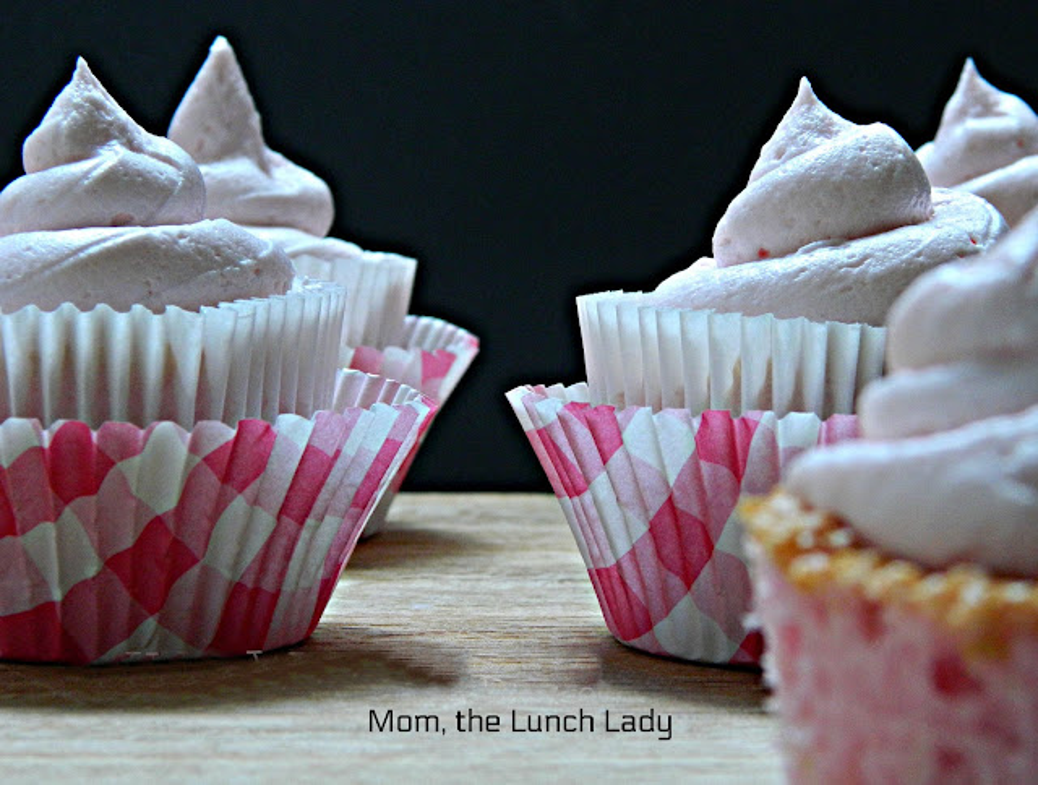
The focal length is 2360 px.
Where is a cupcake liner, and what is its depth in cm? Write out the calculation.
Pixel: (664, 510)
Edges: (583, 383), (754, 662)
Apparent size = sqrt((754 - 583)**2 + (662 - 383)**2) = 327 px
Physical size ~ 4.6 cm
Depth = focal length * physical size / apparent size = 2360 * 4.6 / 327 = 33.2 cm
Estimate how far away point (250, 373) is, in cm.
33.4
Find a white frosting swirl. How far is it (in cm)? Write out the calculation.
Pixel: (829, 226)
Edges: (644, 300), (982, 200)
Apparent size = sqrt((982 - 644)**2 + (300 - 200)**2) = 352 px
Physical size ~ 5.1 cm
Depth = focal length * physical size / apparent size = 2360 * 5.1 / 352 = 34.2 cm
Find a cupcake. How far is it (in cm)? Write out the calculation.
Pixel: (738, 372)
Edges: (597, 591), (889, 128)
Apparent size = sqrt((889 - 597)**2 + (591 - 128)**2) = 547 px
Physical size ~ 7.8 cm
Depth = focal length * physical size / apparent size = 2360 * 7.8 / 547 = 33.7 cm
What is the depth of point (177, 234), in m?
0.334
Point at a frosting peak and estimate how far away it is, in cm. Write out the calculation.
Pixel: (821, 187)
Edges: (714, 232), (912, 153)
Apparent size = sqrt((912 - 714)**2 + (232 - 153)**2) = 213 px
Physical size ~ 3.1 cm
Depth = focal length * physical size / apparent size = 2360 * 3.1 / 213 = 34.3 cm
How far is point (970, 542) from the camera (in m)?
0.245
